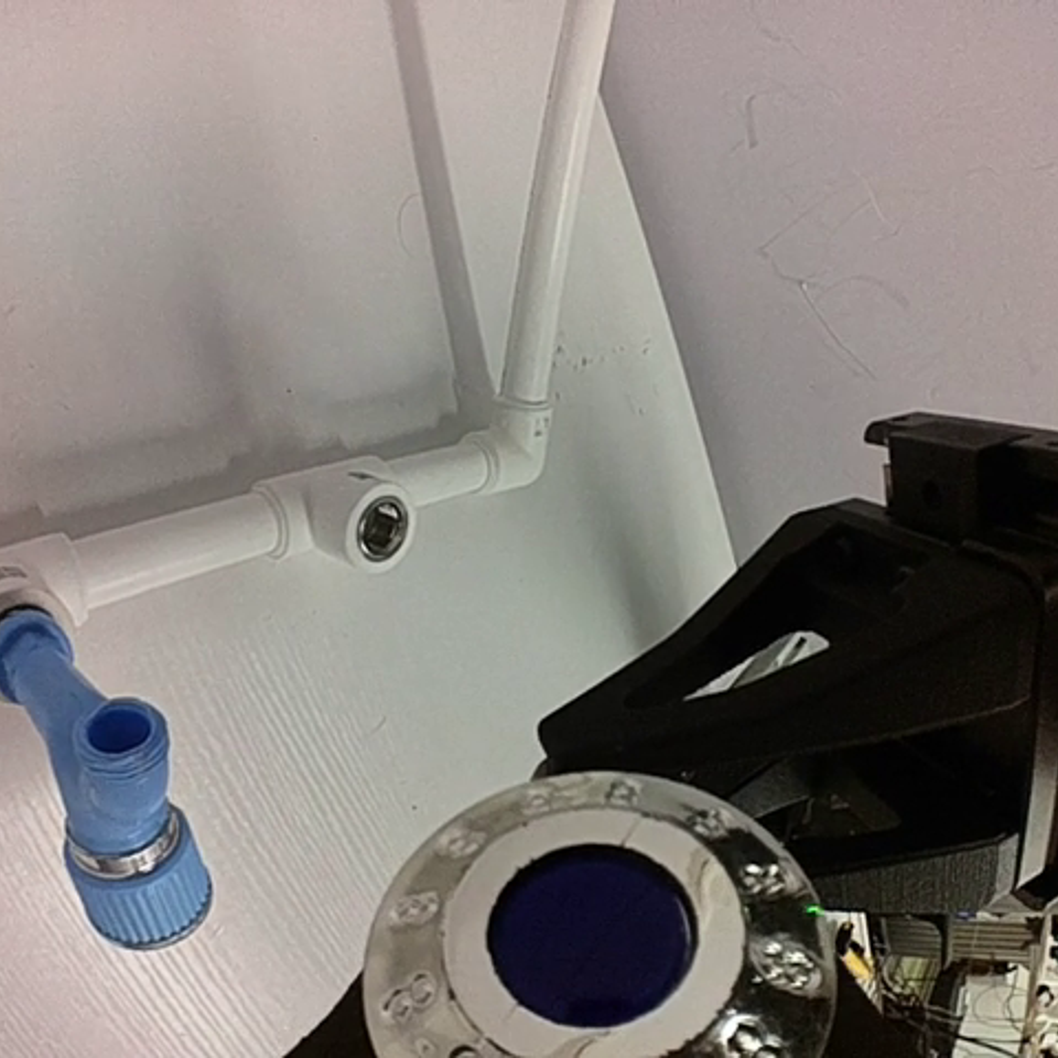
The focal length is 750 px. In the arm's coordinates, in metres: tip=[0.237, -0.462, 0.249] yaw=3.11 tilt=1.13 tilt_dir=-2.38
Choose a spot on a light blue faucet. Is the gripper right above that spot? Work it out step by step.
Light blue faucet: pixel (137, 871)
Going straight down, the gripper lands at: (85, 746)
Gap right in the picture ≈ -0.019 m (measured in the arm's xy plane; from this camera angle, the point appears right of the landing spot)
Gap up in the picture ≈ -0.021 m
Picture right, in the arm's axes = (cos(yaw), sin(yaw)) = (cos(3.11), sin(3.11)) = (-1.000, 0.032)
Picture up, in the arm's axes = (-sin(yaw), cos(yaw)) = (-0.032, -1.000)
Move = gap right · picture right + gap up · picture up = -0.019 · (-1.000, 0.032) + (-0.021) · (-0.032, -1.000) = (0.020, 0.020) m
Goal = tip + move = (0.237, -0.462) + (0.020, 0.020) = (0.257, -0.442) m
Distance to move = √(0.020² + 0.020²) = 0.028 m
Lined up (within 0.02 m)? 0.028 ≥ 0.02, so no
